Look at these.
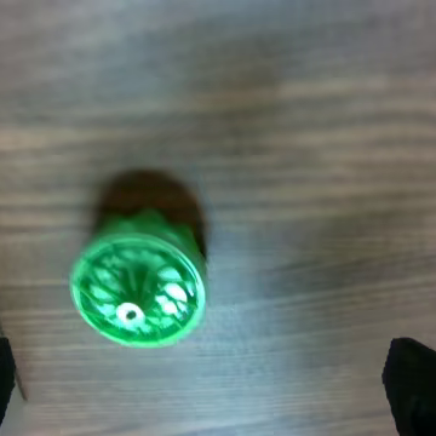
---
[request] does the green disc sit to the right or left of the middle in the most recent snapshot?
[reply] left
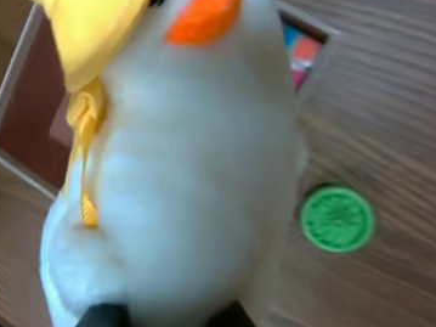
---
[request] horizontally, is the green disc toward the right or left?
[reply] right
